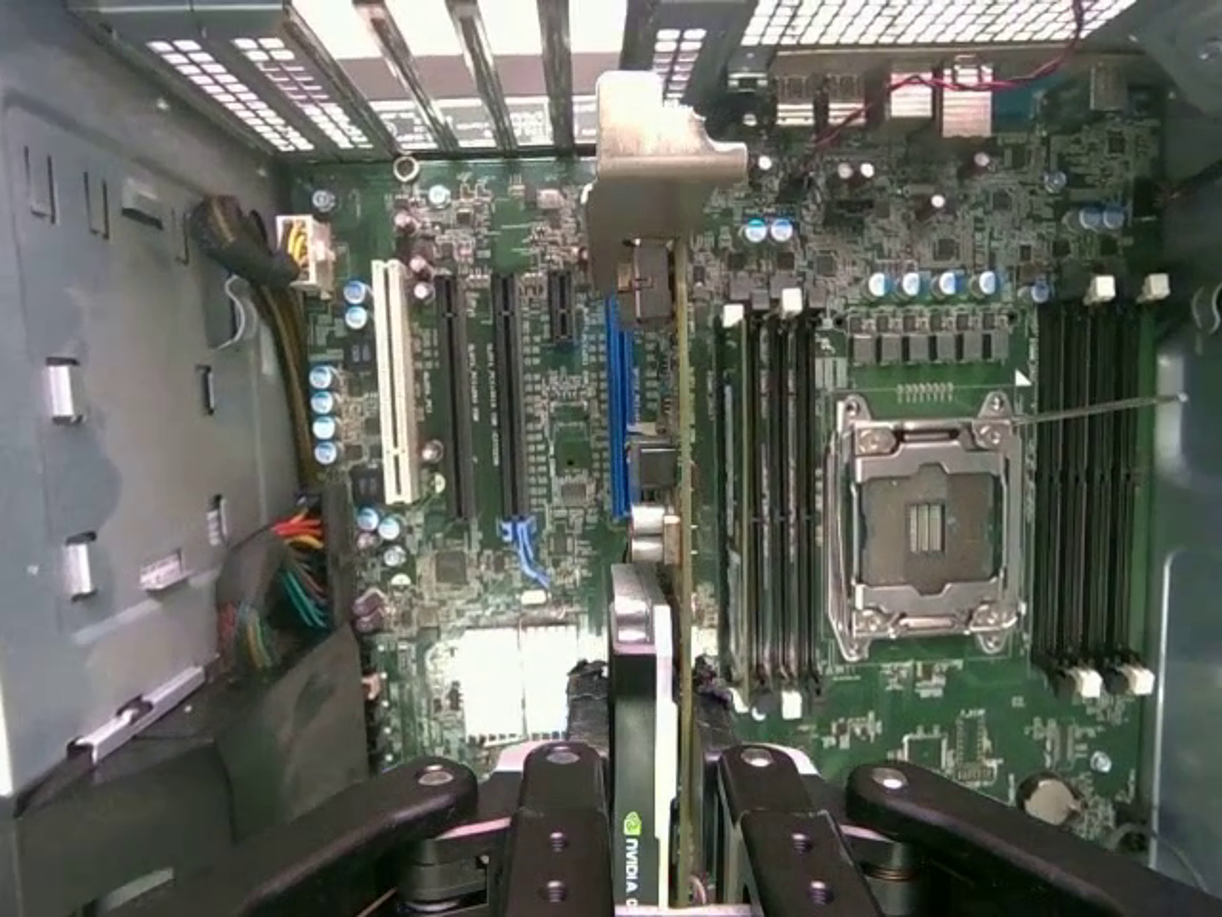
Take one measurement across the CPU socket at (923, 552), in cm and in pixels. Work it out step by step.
Actual size ≈ 8.3 cm
Opposite edges: (922, 420), (924, 636)
Apparent size = √((924 - 922)² + (636 - 420)²) = 216 px
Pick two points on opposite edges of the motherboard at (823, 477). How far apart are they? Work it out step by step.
Actual size ≈ 30.6 cm
Opposite edges: (351, 504), (1148, 460)
Apparent size = √((1148 - 351)² + (504 - 460)²) = 798 px
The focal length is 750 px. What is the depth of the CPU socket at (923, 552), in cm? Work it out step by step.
Distance = focal length × actual size / apparent size = 750 × 8.3 / 216 = 28.8 cm
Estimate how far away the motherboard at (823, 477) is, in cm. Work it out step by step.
Distance = focal length × actual size / apparent size = 750 × 30.6 / 798 = 28.8 cm
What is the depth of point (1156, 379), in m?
0.288
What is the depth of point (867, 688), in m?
0.296
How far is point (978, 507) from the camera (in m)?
0.288
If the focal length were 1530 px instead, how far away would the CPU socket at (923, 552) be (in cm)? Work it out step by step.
Distance = focal length × actual size / apparent size = 1530 × 8.3 / 216 = 58.8 cm
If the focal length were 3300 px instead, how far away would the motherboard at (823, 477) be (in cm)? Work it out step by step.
Distance = focal length × actual size / apparent size = 3300 × 30.6 / 798 = 126.5 cm
